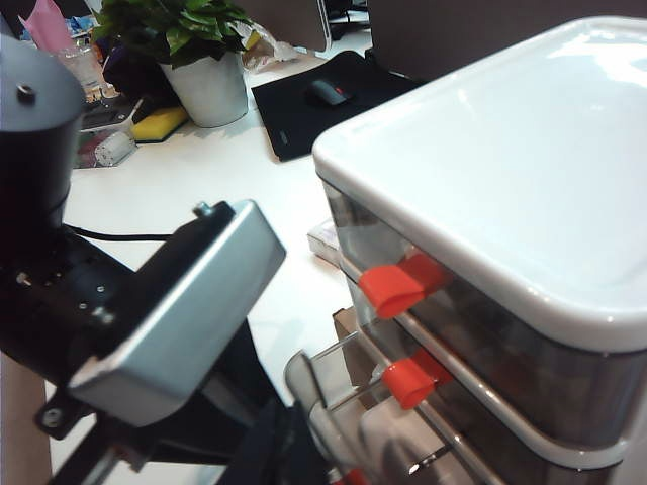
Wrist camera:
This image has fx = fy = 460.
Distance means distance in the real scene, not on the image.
Pixel column 543, row 58 and pixel column 458, row 448 are 16.4 cm apart.
Pixel column 148, row 279 and pixel column 365, row 85 are 83.1 cm apart.
Pixel column 40, row 124 and pixel column 321, row 280 are 35.6 cm apart.
The distance between the lens and pixel column 543, row 58 is 19.7 cm.
Along the camera's viewing axis, pixel column 321, row 280 is 49.6 cm out.
The z-distance from the camera to pixel column 40, row 124 is 16.3 cm.
From the look of it, pixel column 148, row 279 is 13.1 cm from the camera.
Comparing pixel column 401, row 46 and pixel column 458, row 448, the more distant object is pixel column 401, row 46.
